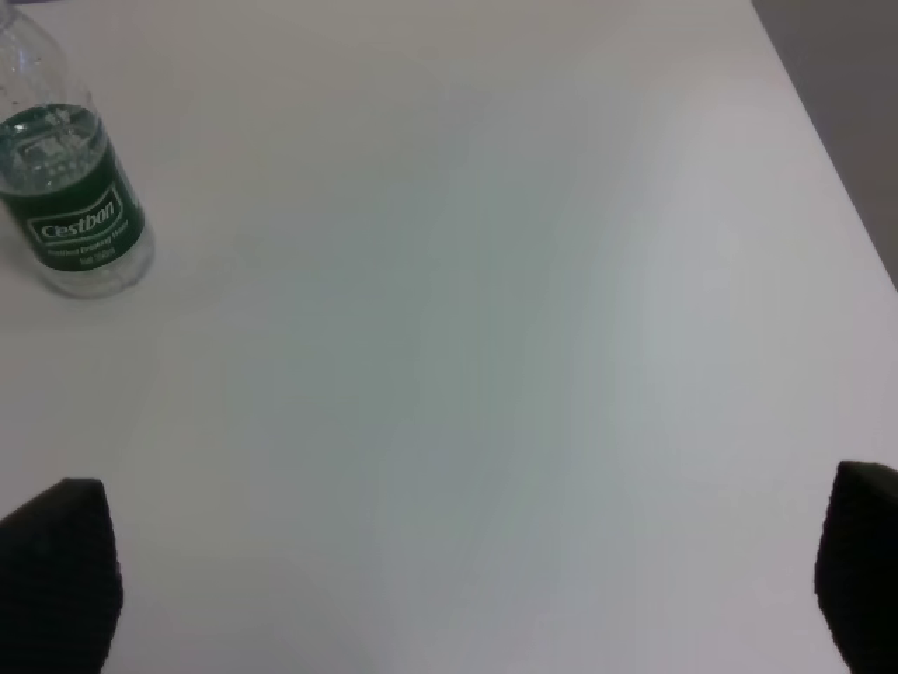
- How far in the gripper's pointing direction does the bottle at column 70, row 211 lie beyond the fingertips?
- 18.7 centimetres
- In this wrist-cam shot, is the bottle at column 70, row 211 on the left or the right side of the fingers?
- left
